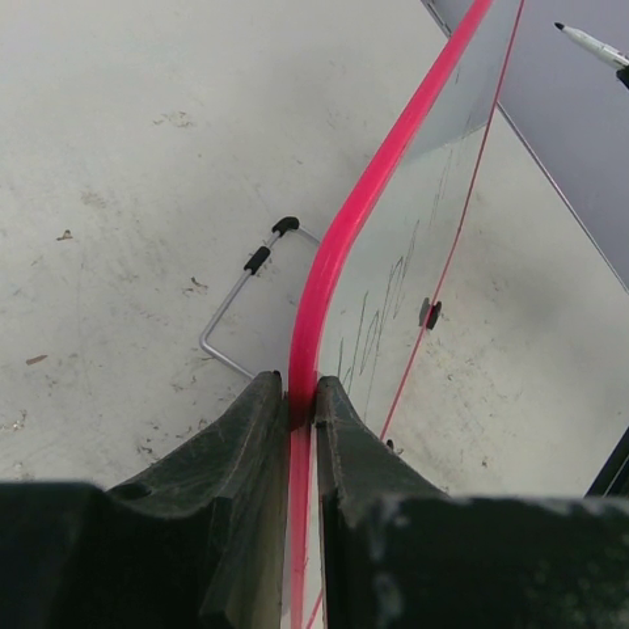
gripper to the white pen at <606, 53>: go left or go right?
Answer: right
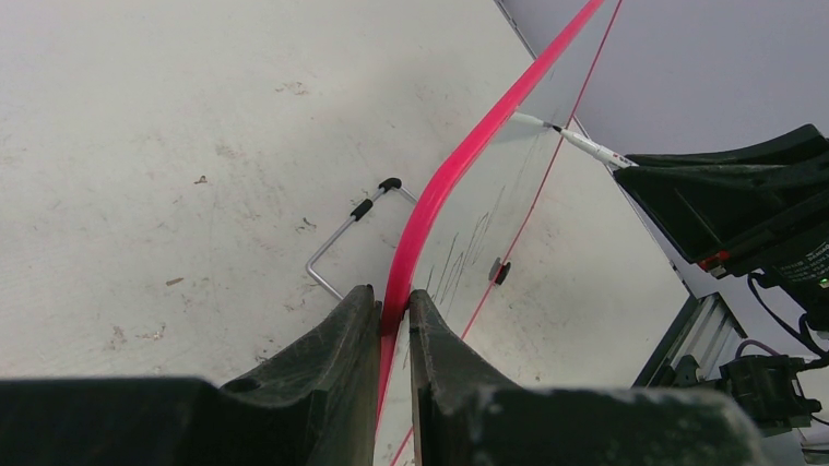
gripper to the white pen at <592, 147>: go left or go right?
Answer: right
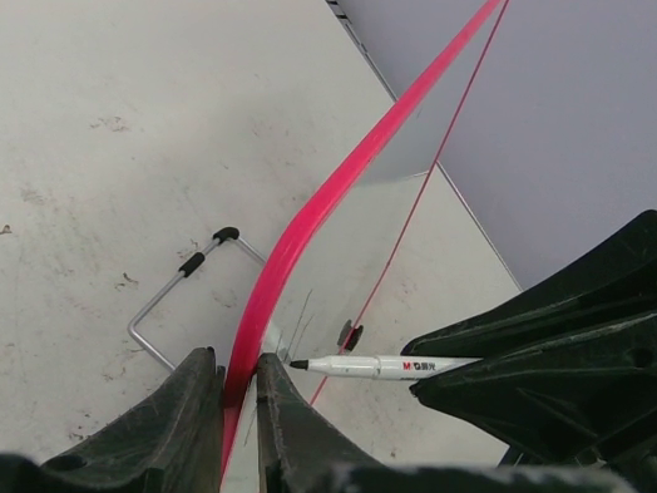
gripper to the white pen at <374, 368>: go left or go right?
Answer: right
